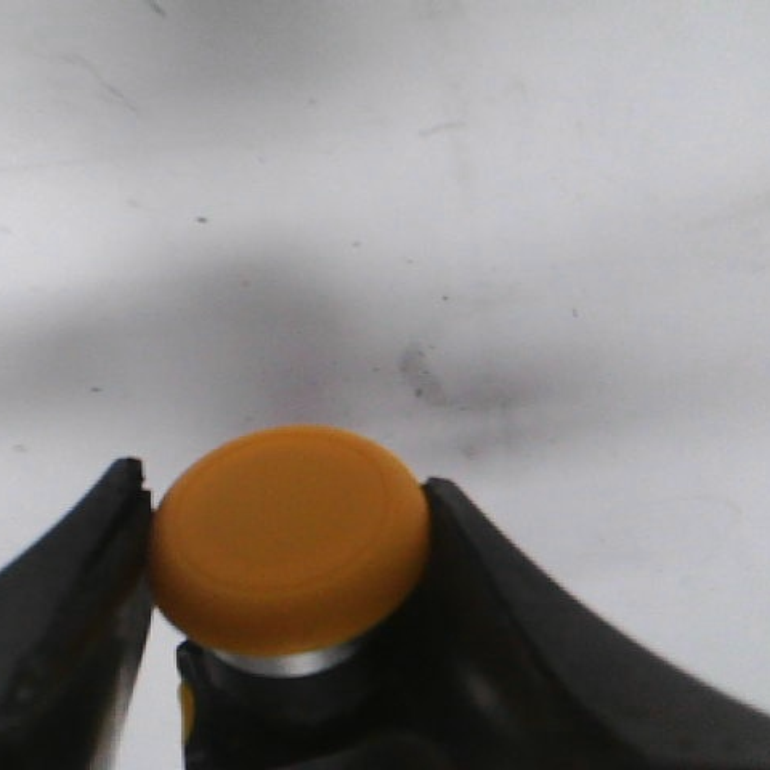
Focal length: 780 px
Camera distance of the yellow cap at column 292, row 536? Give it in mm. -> 104
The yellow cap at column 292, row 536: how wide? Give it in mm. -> 37
